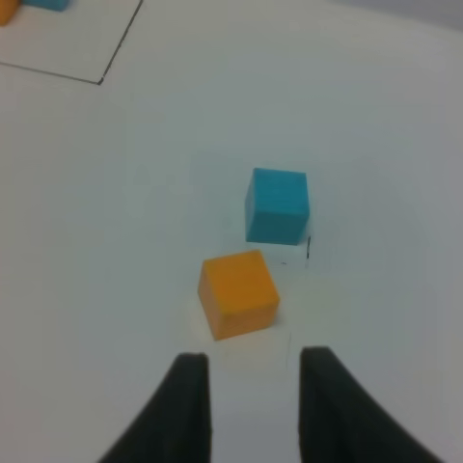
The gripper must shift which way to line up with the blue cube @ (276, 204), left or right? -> Right.
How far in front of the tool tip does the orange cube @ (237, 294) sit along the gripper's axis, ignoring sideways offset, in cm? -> I'd say 22.6 cm.
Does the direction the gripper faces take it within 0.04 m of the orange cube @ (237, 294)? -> no
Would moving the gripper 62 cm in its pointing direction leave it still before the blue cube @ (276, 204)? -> no
